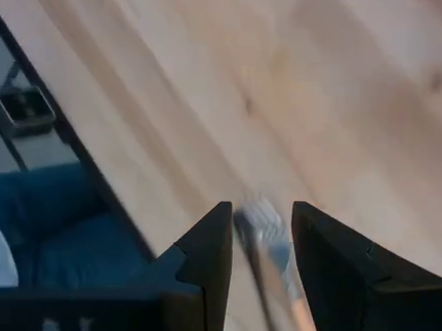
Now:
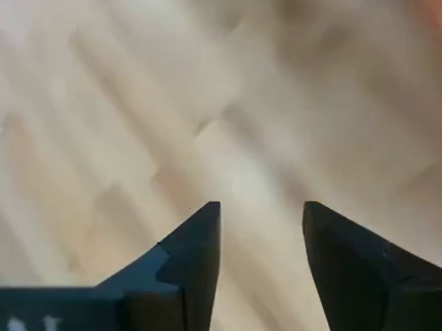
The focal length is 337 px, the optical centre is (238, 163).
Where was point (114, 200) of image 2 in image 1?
out of view
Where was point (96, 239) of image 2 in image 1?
[288, 61]
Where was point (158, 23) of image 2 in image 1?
out of view
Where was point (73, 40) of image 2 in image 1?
out of view
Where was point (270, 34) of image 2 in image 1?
out of view
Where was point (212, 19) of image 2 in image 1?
out of view
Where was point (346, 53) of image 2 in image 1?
out of view
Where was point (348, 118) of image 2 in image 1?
out of view
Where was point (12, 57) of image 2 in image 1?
out of view
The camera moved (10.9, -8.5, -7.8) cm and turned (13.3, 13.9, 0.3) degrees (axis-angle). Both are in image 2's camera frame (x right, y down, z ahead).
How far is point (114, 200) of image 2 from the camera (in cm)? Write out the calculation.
In image 1: out of view, so can't triangulate
Depth ≈ 30.4 cm
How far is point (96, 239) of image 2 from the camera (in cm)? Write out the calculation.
In image 1: (288, 61)
Lens distortion: small
Corrected for the turn = (288, 61) rotated by (-13.3, -13.9, -0.3) degrees = (205, 143)
Parallax in x = 205 − 96 = 109 px
Pixels from centre = 205 − 238 = -33 px
Depth = (focal length × move right − pixels from centre × move ahead) / parallax = (337 × 10.9 − (-33) × (-7.8)) / 109 = (3673.3 − 257.4) / 109 = 3415.9 / 109 = 31.3 cm
